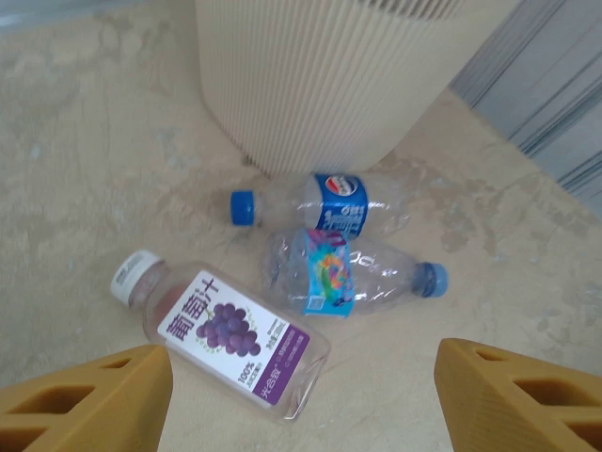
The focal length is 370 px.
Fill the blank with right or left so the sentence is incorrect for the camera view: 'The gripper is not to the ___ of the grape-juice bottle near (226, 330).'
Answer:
right
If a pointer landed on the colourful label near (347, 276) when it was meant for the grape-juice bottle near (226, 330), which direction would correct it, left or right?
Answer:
left
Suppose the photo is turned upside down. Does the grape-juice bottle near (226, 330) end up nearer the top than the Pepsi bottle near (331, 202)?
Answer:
yes
